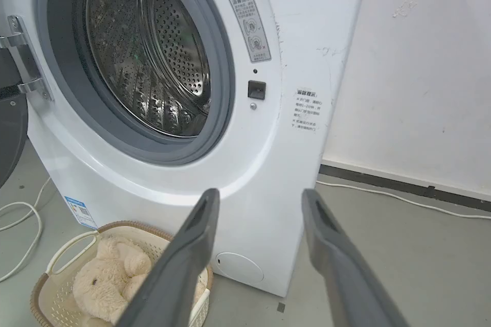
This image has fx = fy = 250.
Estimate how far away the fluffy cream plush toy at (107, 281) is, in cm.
46.5
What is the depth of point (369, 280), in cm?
7.2
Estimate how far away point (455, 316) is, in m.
0.56
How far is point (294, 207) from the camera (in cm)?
38.2
